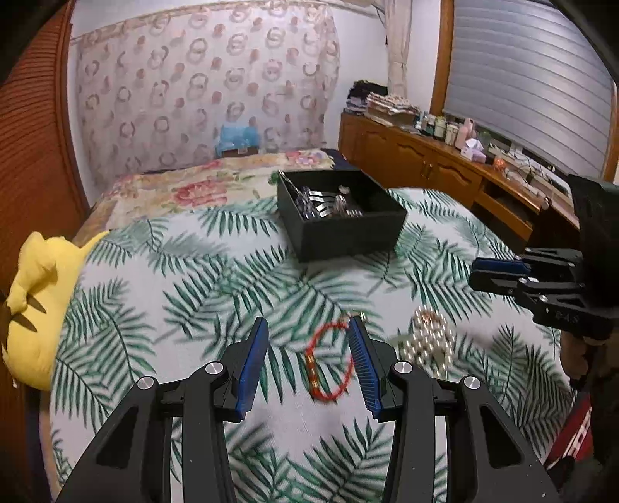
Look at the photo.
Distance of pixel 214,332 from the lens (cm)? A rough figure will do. The depth is 19 cm.
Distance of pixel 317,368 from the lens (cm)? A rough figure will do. The depth is 18 cm.
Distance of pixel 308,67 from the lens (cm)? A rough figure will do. The depth is 152 cm.
